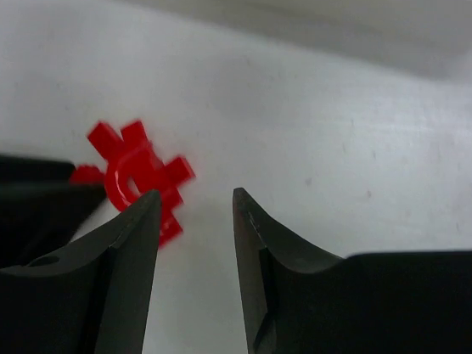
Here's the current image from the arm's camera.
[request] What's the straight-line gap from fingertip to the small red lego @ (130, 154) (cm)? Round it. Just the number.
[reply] 8
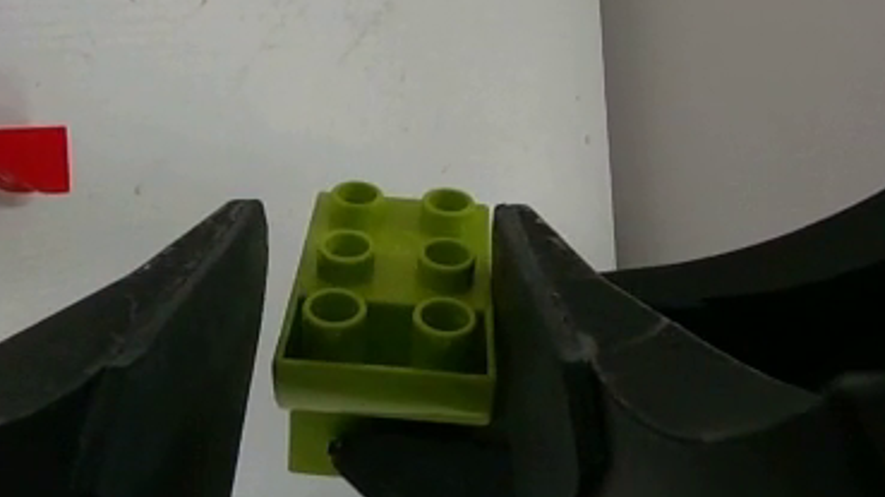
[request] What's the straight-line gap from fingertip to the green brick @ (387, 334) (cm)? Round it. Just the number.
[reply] 2
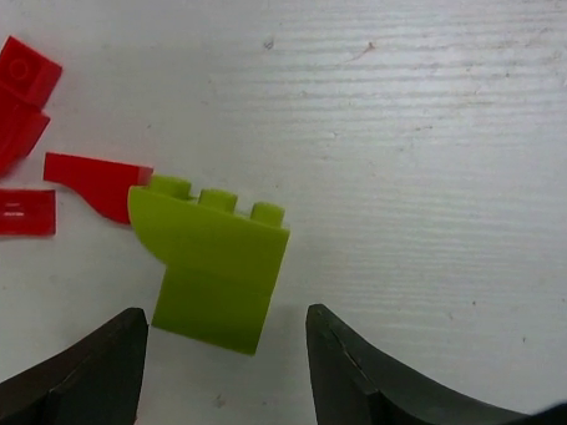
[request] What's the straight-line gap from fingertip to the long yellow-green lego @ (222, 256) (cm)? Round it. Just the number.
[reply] 2
